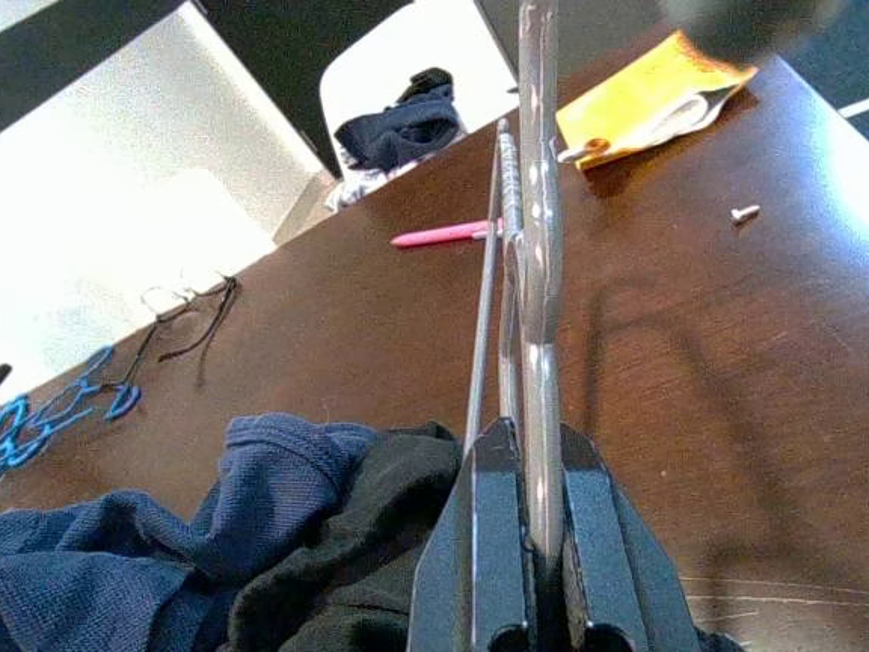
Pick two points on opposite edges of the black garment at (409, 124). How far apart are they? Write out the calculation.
Actual size ≈ 18.3 cm
Opposite edges: (357, 160), (451, 96)
Apparent size = sqrt((451 - 357)^2 + (160 - 96)^2) = 114 px
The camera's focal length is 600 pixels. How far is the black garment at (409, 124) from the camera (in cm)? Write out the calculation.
Distance = focal length * actual size / apparent size = 600 * 18.3 / 114 = 96.3 cm
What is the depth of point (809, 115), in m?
0.338
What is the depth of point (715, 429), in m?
0.236
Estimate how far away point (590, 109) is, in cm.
49.0
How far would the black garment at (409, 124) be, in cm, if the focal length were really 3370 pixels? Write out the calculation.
Distance = focal length * actual size / apparent size = 3370 * 18.3 / 114 = 541.0 cm
